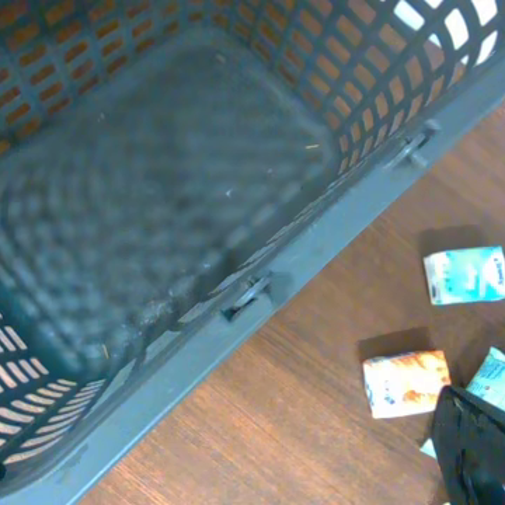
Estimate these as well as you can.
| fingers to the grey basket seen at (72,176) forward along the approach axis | 33 cm |
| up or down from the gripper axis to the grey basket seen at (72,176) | Down |
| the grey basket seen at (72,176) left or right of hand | Left |
